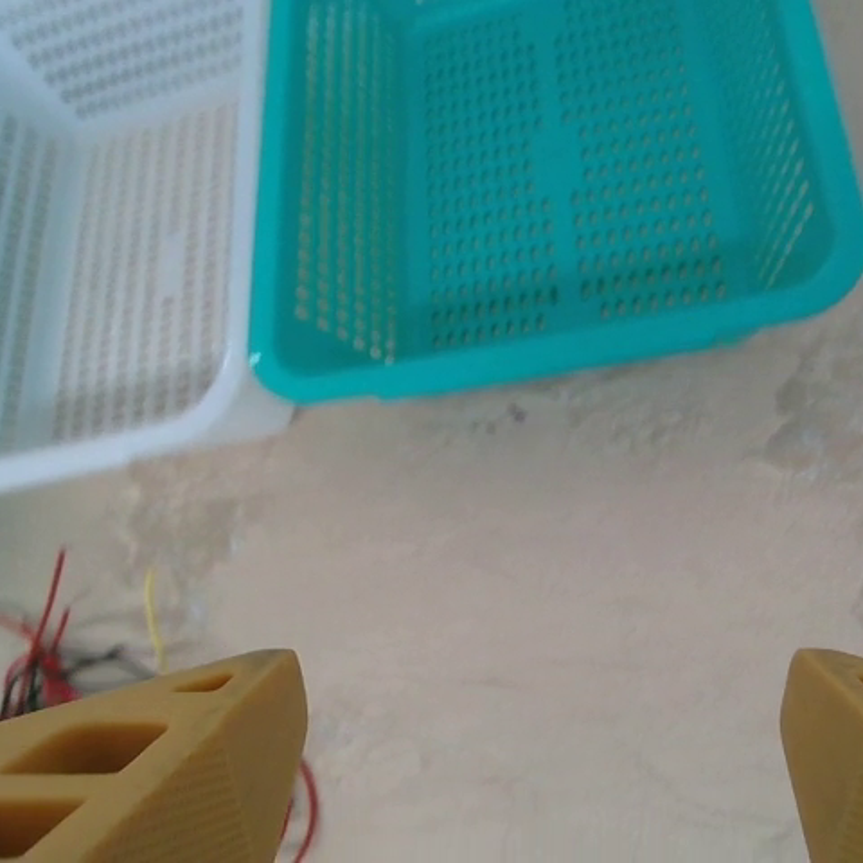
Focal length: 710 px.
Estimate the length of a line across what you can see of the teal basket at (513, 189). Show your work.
True size ≈ 26.7 cm
Edge pixels: (259, 201), (860, 201)
Size in the image = 860 - 259 = 601 px
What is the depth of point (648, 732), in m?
0.327
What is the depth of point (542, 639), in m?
0.351
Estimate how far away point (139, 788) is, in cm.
6.1
